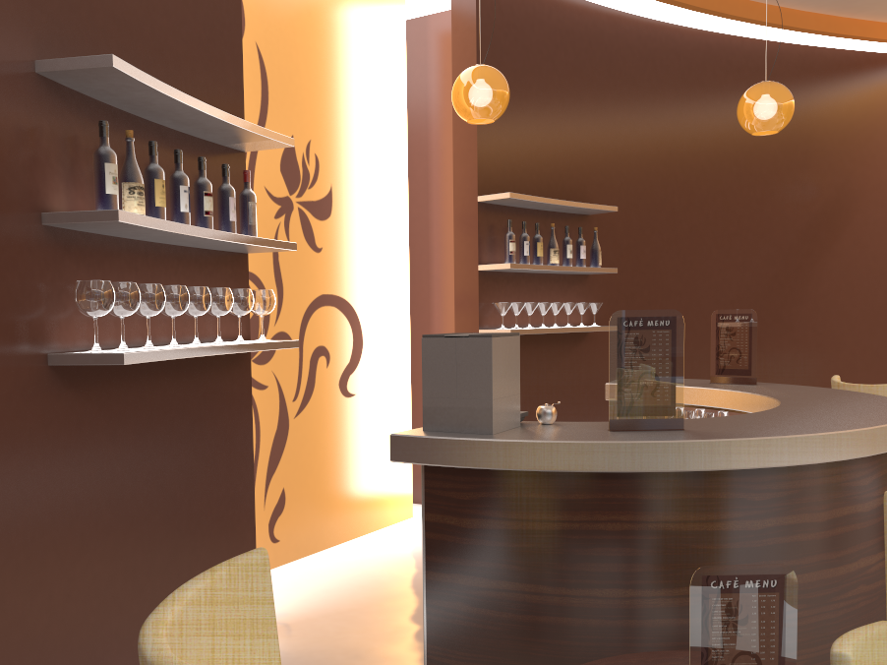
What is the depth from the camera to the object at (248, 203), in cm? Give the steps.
Edges: (246, 170), (247, 235)
Physical size across the view ≈ 27.4 cm
Size in the image = √((247 − 246)² + (235 − 170)²) = 65 px
Focal length ≈ 870 px
Depth = focal length × physical size ÷ size in the image = 870 × 27.4 ÷ 65 = 366.7 cm
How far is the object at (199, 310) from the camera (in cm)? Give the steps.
Edges: (200, 286), (198, 344)
Physical size across the view ≈ 22.0 cm
Size in the image = √((200 − 198)² + (344 − 286)²) = 58 px
Depth = focal length × physical size ÷ size in the image = 870 × 22.0 ÷ 58 = 330.0 cm
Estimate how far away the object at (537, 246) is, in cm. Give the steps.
Edges: (538, 223), (538, 264)
Physical size across the view ≈ 28.4 cm
Size in the image = 264 − 223 = 41 px
Depth = focal length × physical size ÷ size in the image = 870 × 28.4 ÷ 41 = 602.6 cm
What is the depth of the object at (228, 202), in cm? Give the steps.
Edges: (226, 163), (227, 232)
Physical size across the view ≈ 27.6 cm
Size in the image = √((227 − 226)² + (232 − 163)²) = 69 px
Depth = focal length × physical size ÷ size in the image = 870 × 27.6 ÷ 69 = 348.0 cm
